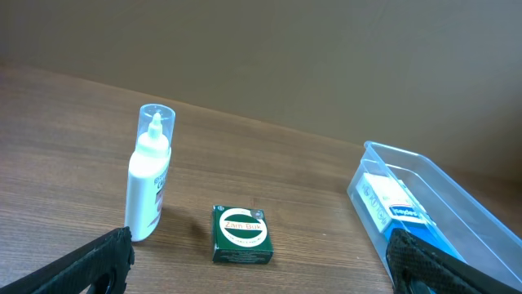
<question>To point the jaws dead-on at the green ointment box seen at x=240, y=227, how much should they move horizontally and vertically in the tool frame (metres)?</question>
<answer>Left by 0.024 metres, down by 0.137 metres</answer>
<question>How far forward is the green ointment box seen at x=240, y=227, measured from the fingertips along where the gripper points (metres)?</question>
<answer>Approximately 0.155 metres</answer>
